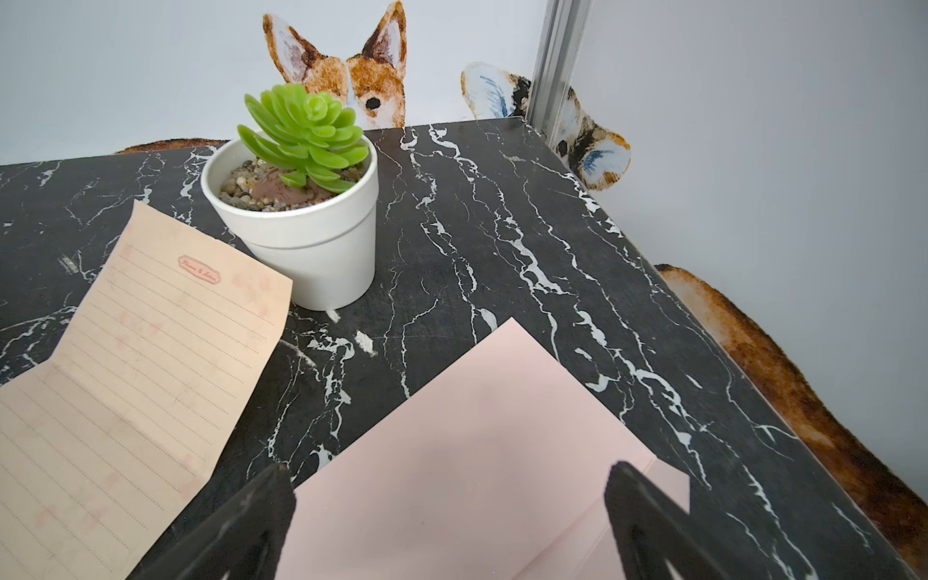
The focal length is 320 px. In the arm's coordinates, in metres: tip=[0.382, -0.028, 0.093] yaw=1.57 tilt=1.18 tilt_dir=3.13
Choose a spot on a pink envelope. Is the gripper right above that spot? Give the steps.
Pink envelope: pixel (465, 490)
Going straight down, the gripper lands at: (446, 525)
Offset right in the picture ~ 0.009 m
Offset up in the picture ~ 0.014 m
Picture right, in the arm's axes = (cos(yaw), sin(yaw)) = (cos(1.57), sin(1.57)) = (0.001, 1.000)
Picture up, in the arm's axes = (-sin(yaw), cos(yaw)) = (-1.000, 0.001)
Move = offset right * picture right + offset up * picture up = 0.009 * (0.001, 1.000) + 0.014 * (-1.000, 0.001) = (-0.014, 0.009) m
Target = tip + move = (0.382, -0.028) + (-0.014, 0.009) = (0.368, -0.019) m
Length of the move = sqrt((-0.014)**2 + 0.009**2) = 0.017 m
Lined up (within 0.02 m)? 0.017 < 0.02, so yes
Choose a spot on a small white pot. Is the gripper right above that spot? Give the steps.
Small white pot: pixel (314, 242)
Going straight down, the gripper lands at: (446, 525)
Offset right in the picture ~ -0.073 m
Offset up in the picture ~ 0.105 m
Picture right, in the arm's axes = (cos(yaw), sin(yaw)) = (cos(1.57), sin(1.57)) = (0.001, 1.000)
Picture up, in the arm's axes = (-sin(yaw), cos(yaw)) = (-1.000, 0.001)
Move = offset right * picture right + offset up * picture up = -0.073 * (0.001, 1.000) + 0.105 * (-1.000, 0.001) = (-0.105, -0.073) m
Target = tip + move = (0.382, -0.028) + (-0.105, -0.073) = (0.277, -0.101) m
Length of the move = sqrt((-0.105)**2 + (-0.073)**2) = 0.128 m
Lined up (within 0.02 m)? 0.128 >= 0.02, so no
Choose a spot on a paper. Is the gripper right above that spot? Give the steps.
Paper: pixel (117, 419)
Going straight down, the gripper lands at: (446, 525)
Offset right in the picture ~ -0.180 m
Offset up in the picture ~ 0.041 m
Picture right, in the arm's axes = (cos(yaw), sin(yaw)) = (cos(1.57), sin(1.57)) = (0.001, 1.000)
Picture up, in the arm's axes = (-sin(yaw), cos(yaw)) = (-1.000, 0.001)
Move = offset right * picture right + offset up * picture up = -0.180 * (0.001, 1.000) + 0.041 * (-1.000, 0.001) = (-0.041, -0.180) m
Target = tip + move = (0.382, -0.028) + (-0.041, -0.180) = (0.341, -0.208) m
Length of the move = sqrt((-0.041)**2 + (-0.180)**2) = 0.185 m
Lined up (within 0.02 m)? 0.185 >= 0.02, so no
